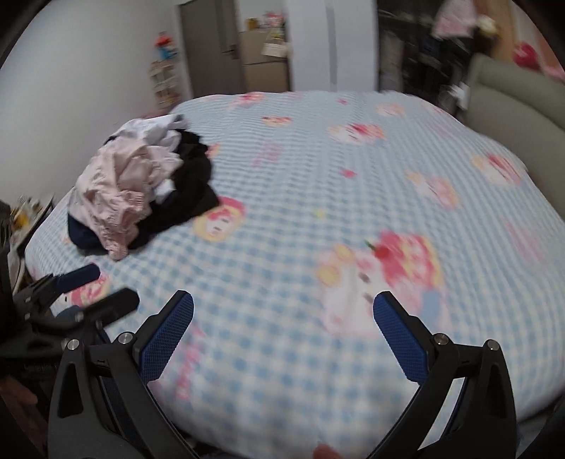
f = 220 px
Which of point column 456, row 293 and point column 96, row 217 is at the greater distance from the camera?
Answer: point column 96, row 217
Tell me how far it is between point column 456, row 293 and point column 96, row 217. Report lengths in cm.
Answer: 59.1 cm
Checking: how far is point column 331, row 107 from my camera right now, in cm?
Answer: 68.9 cm
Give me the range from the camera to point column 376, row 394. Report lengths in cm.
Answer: 15.5 cm
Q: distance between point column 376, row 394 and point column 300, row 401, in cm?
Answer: 7.6 cm
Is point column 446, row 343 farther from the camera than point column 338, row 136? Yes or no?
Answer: no
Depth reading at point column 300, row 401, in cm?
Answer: 16.6 cm
